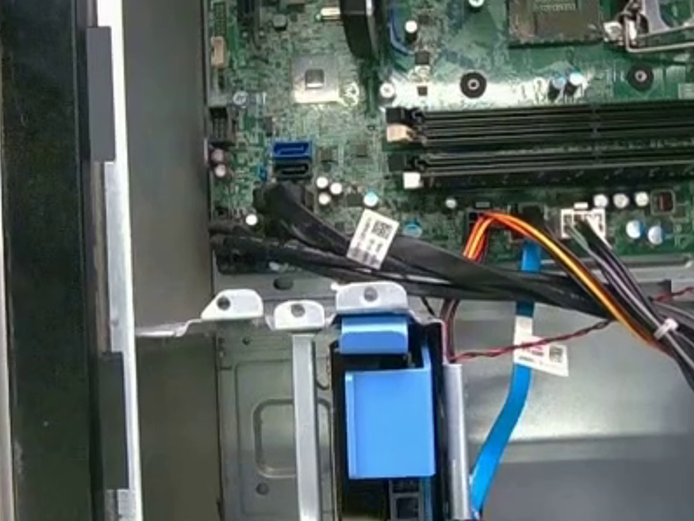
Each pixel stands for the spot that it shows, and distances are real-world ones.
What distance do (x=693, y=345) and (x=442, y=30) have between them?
0.175m

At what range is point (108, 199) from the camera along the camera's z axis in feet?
0.546

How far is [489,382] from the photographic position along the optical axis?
1.048 feet

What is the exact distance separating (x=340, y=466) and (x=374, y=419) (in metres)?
0.016

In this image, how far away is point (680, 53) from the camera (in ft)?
1.003

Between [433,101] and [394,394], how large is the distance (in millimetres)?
182

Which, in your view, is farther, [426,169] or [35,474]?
[426,169]

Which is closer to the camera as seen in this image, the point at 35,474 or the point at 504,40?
the point at 35,474

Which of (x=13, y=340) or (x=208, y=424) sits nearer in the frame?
(x=13, y=340)

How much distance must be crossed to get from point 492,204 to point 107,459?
0.198 meters

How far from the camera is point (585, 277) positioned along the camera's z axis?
25.2cm

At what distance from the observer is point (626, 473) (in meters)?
0.314

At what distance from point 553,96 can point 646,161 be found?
0.050 m

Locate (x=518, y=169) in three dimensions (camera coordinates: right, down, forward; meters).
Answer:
(0.076, -0.040, 0.302)

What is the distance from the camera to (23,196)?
0.529 ft

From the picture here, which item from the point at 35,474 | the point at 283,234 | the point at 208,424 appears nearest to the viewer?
the point at 35,474

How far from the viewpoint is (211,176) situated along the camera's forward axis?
318mm

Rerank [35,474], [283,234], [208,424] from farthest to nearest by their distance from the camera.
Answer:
[208,424]
[283,234]
[35,474]

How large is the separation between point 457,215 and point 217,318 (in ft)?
0.529

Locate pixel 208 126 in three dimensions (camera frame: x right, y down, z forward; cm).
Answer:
(-6.1, -5.9, 31.3)

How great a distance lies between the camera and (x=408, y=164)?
29.7cm

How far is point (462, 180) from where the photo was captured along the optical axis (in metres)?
0.289

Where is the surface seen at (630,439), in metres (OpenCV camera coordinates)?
(0.134, 0.085, 0.315)
